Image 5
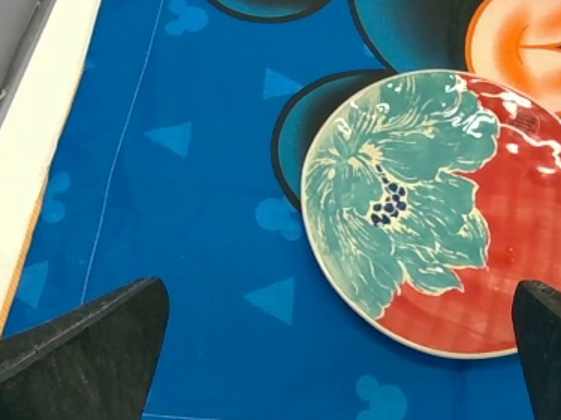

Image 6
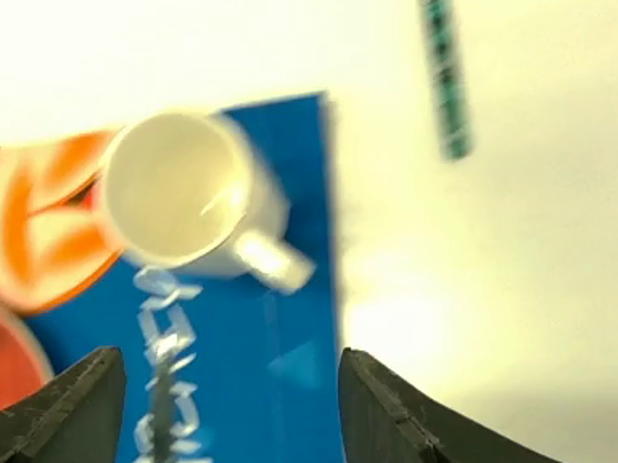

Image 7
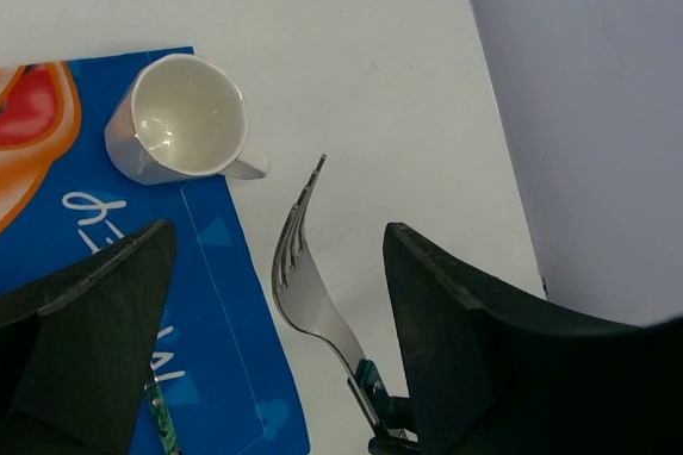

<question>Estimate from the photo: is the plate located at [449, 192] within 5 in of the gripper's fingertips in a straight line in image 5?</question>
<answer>No.</answer>
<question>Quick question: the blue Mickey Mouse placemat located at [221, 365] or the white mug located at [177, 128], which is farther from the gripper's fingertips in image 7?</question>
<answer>The blue Mickey Mouse placemat.</answer>
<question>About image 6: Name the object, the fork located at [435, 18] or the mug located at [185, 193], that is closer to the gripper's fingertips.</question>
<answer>The mug.</answer>
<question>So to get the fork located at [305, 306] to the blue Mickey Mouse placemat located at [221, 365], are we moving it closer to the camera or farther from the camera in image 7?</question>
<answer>Farther.</answer>
